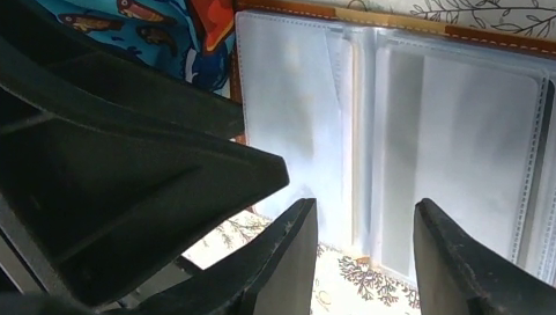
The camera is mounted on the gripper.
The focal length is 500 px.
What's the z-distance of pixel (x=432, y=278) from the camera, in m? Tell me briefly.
The camera is separated from pixel (x=432, y=278) by 0.10m.

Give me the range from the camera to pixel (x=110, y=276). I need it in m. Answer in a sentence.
As far as I can tell, pixel (x=110, y=276) is 0.17m from the camera.

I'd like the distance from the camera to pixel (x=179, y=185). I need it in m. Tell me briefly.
The camera sees pixel (x=179, y=185) at a depth of 0.17m.

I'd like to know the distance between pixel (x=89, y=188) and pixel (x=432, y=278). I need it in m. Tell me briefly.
Measured point to point, pixel (x=89, y=188) and pixel (x=432, y=278) are 0.11m apart.

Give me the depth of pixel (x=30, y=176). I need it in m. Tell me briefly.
The distance from the camera to pixel (x=30, y=176) is 0.15m.

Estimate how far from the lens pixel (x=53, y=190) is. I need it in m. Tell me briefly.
The range from the camera to pixel (x=53, y=190) is 0.16m.

